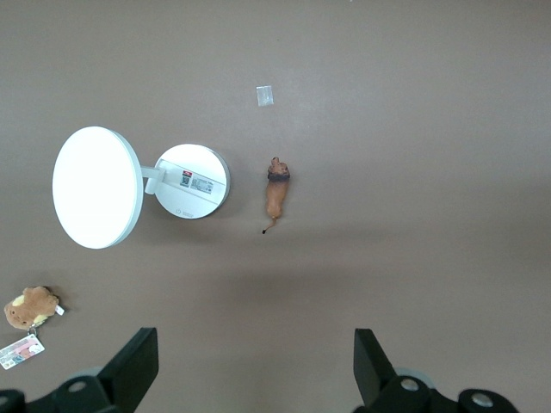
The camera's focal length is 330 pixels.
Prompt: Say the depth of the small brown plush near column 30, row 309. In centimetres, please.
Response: approximately 56.2 cm

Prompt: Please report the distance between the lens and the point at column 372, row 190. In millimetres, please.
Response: approximately 549 mm

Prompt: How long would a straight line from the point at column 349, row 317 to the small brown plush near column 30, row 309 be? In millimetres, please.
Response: approximately 547 mm

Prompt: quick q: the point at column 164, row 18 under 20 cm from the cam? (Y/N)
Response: N

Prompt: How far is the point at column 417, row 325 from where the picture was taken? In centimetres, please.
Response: approximately 58.2 cm

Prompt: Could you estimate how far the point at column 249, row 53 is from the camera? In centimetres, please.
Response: approximately 52.2 cm

